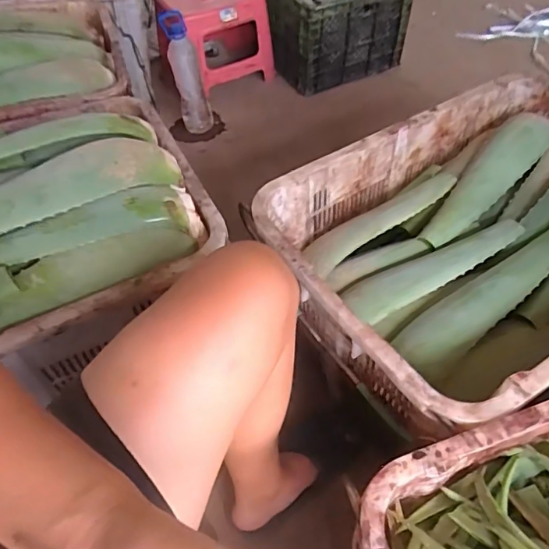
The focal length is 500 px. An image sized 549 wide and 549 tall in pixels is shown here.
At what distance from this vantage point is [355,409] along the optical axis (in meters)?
0.882

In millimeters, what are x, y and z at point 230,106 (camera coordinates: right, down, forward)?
(-143, -547, 1625)

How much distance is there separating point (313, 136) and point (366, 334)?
3.270ft

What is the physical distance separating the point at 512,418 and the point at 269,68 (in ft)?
4.714

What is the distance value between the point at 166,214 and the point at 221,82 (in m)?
1.084

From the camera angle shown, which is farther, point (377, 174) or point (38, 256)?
point (377, 174)

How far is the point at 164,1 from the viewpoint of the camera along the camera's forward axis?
5.141 feet

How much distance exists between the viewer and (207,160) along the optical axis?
4.771 feet

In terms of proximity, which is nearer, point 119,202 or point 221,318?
point 221,318

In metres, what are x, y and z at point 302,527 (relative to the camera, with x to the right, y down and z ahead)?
(0.046, 0.419, 0.817)

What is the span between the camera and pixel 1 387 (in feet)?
1.130

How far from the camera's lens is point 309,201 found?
2.799 feet

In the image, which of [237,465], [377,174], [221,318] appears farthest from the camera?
[377,174]

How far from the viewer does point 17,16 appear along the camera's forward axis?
1135 millimetres

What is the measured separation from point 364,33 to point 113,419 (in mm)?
1528

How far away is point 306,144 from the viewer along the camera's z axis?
1467 mm

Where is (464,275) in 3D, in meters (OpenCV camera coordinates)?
(0.308, 0.002, 0.803)

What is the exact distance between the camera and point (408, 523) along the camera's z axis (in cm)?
51.6

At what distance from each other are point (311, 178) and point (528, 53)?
1575 millimetres

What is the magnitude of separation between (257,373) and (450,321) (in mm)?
358

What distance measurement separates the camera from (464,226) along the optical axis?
2.935ft

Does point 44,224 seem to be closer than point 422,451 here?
No

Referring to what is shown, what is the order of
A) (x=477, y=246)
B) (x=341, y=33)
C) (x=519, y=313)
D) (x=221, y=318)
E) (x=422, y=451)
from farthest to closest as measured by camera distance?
(x=341, y=33) > (x=477, y=246) > (x=519, y=313) > (x=422, y=451) > (x=221, y=318)
